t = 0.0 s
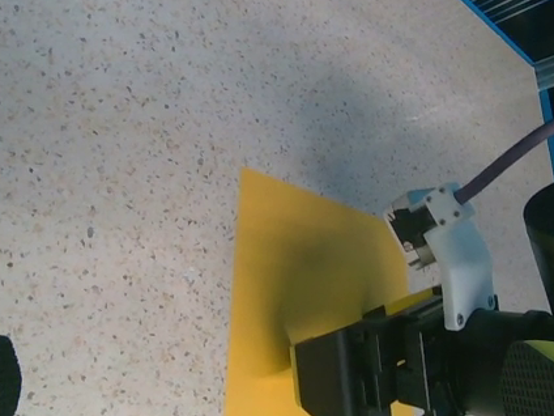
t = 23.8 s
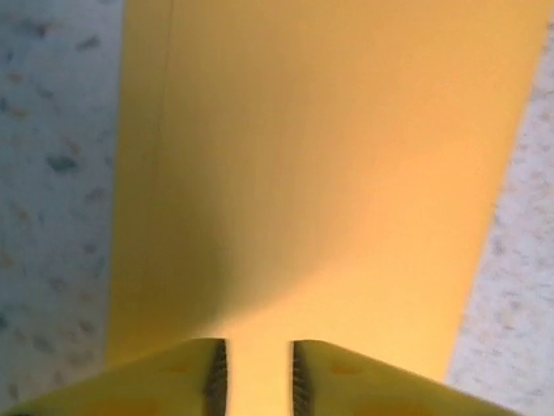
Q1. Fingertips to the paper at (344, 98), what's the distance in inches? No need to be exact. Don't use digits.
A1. two inches

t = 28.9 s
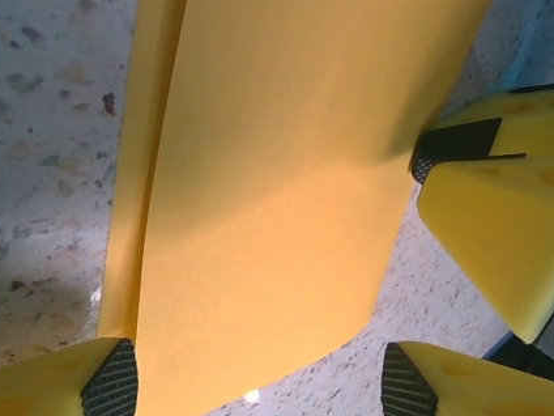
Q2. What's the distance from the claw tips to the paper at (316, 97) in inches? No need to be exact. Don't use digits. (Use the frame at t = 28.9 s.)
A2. two inches

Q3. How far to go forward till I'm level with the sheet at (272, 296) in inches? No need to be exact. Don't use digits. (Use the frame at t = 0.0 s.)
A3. seven inches

